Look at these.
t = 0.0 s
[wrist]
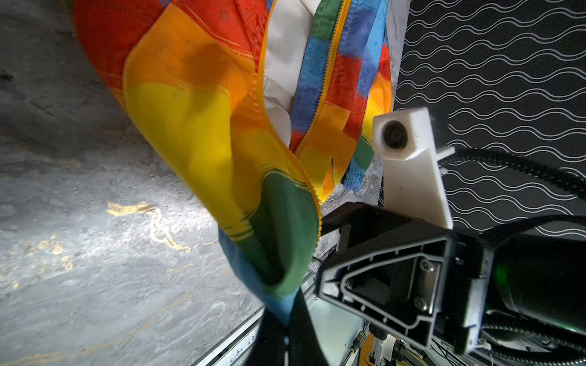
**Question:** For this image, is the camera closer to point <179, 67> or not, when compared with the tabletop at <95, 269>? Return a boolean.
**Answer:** true

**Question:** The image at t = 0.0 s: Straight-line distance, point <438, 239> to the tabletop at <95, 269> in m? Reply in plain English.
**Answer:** The distance is about 0.215 m.

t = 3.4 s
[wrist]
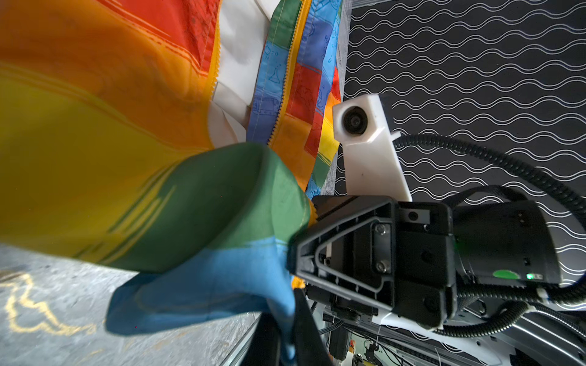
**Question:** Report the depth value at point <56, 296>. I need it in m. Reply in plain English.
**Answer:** The depth is 0.101 m.

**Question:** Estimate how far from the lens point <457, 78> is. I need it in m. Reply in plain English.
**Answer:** I'd estimate 0.577 m.

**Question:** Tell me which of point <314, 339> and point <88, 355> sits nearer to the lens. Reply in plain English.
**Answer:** Point <314, 339> is nearer.

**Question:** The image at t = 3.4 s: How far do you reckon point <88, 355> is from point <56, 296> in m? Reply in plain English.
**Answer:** Somewhere around 0.043 m.

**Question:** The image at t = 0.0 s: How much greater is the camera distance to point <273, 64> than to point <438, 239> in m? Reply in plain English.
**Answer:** About 0.103 m.

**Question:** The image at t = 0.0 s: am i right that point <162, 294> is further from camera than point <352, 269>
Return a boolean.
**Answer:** true

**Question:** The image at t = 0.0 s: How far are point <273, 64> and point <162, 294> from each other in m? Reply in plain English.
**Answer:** That's roughly 0.230 m.

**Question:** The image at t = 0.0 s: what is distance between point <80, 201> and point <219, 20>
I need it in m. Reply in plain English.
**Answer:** approx 0.132 m

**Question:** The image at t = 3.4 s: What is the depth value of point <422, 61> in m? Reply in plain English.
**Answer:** Maybe 0.613 m.

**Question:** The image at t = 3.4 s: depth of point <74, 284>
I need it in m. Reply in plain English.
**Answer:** 0.106 m or so.

